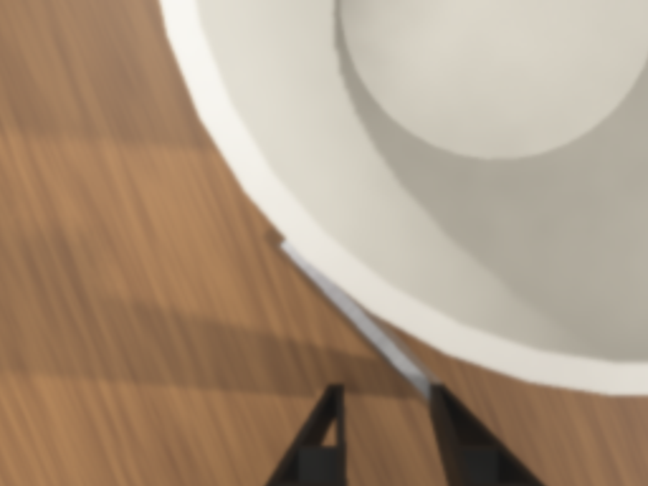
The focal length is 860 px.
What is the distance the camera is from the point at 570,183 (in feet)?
0.448

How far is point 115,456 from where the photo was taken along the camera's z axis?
0.173 m

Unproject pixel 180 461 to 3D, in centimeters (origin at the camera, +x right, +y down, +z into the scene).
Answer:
(-2.8, 4.2, 17.2)

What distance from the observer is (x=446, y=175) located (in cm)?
13.7

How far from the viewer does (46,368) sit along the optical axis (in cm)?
17.0

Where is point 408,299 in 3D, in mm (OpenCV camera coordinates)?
(8, 5, 80)

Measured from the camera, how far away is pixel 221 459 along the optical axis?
0.564ft

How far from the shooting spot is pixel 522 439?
0.557 ft

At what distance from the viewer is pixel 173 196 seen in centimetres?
16.4

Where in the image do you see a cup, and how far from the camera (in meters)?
(593, 1), 0.152 meters

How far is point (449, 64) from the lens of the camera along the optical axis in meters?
0.155
